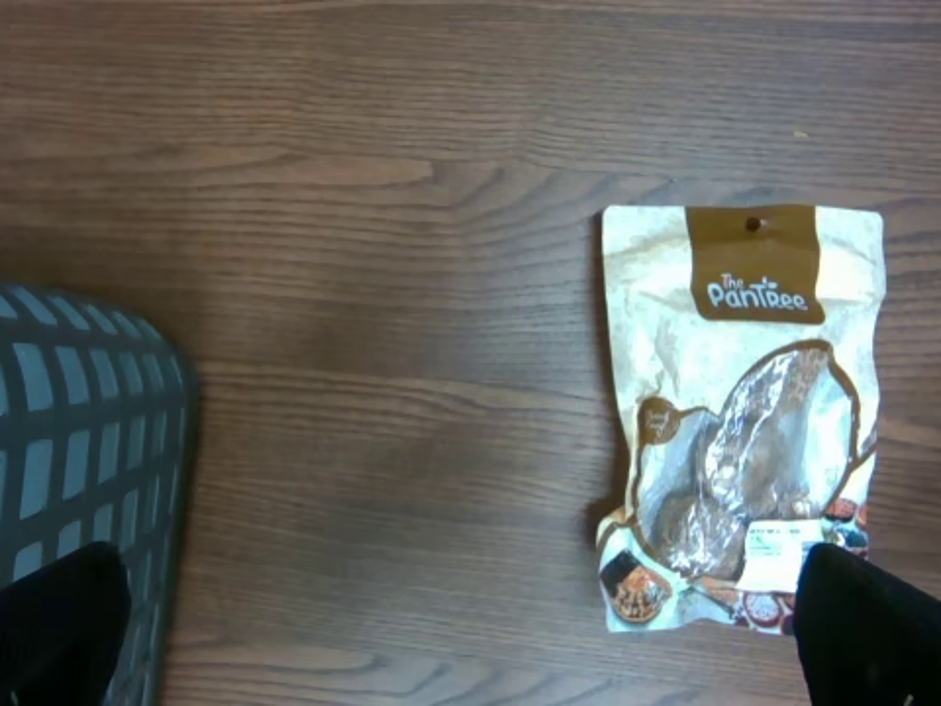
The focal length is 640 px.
Does the bag at 743,285 have a width below 30 cm? -> Yep.
Direction in the image for moving the printed white label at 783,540 to the bag at 743,285? Answer up or down. -> up
